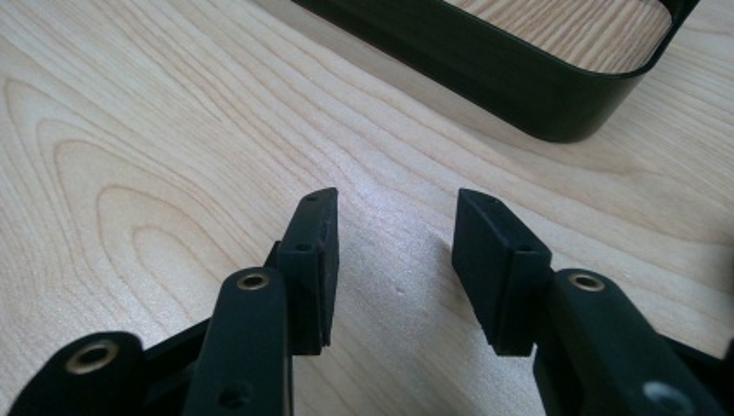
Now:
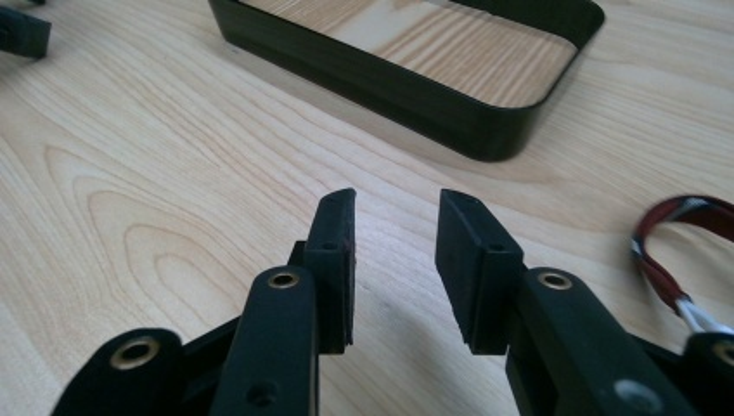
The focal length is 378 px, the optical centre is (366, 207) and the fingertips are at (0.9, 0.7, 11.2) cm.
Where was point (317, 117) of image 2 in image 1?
[344, 69]
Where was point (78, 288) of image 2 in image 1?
[34, 262]
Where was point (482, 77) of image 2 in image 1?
[551, 35]
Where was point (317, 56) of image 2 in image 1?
out of view
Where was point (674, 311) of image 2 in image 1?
out of view
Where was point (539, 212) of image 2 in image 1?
[616, 210]
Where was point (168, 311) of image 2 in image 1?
[146, 299]
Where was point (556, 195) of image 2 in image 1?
[638, 190]
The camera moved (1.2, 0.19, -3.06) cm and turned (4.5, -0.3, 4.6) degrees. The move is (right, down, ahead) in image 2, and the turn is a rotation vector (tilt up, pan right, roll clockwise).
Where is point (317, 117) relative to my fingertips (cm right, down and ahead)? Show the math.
Match in image 1: (344, 69)
Lens distortion: small
With the camera's turn undone = (344, 69) rotated by (-4.5, 0.3, -4.6) degrees = (337, 104)
Parallax in x = 337 - 317 = 20 px
Pixels from centre = 337 - 366 = -29 px
Depth = (focal length * move right - pixels from centre * move ahead) / parallax = (378 * 1.2 - (-29) * (-3.06)) / 20 = (453.6 - 88.74) / 20 = 364.86 / 20 = 18.2 cm
Right of the camera = (x - centre x) * depth / focal length = (317 - 366) * 18.2 / 378 = -2.4 cm
Down from the camera = (y - centre y) * depth / focal length = (117 - 207) * 18.2 / 378 = -4.3 cm
From the fingertips = (right, down, depth) - fingertips = (-2.4, -4.3, 18.2) - (0.9, 0.7, 11.2) = (-3.3, -5.0, 7.0) cm
Between the fingers? no
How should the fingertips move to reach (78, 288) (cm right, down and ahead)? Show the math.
Match in image 1: (34, 262)
Lens distortion: small
With the camera's turn undone = (34, 262) rotated by (-4.5, 0.3, -4.6) degrees = (38, 319)
Parallax in x = 38 - 78 = -40 px
Pixels from centre = 38 - 366 = -328 px
Depth = (focal length * move right - pixels from centre * move ahead) / parallax = (378 * 1.2 - (-328) * (-3.06)) / (-40) = (453.6 - 1003.68) / (-40) = -550.08 / (-40) = 13.8 cm
Right of the camera ~ -10.7 cm
Down from the camera ~ 3.0 cm
From the fingertips = (right, down, depth) - fingertips = (-10.7, 3.0, 13.8) - (0.9, 0.7, 11.2) = (-11.6, 2.3, 2.6) cm
Between the fingers? no
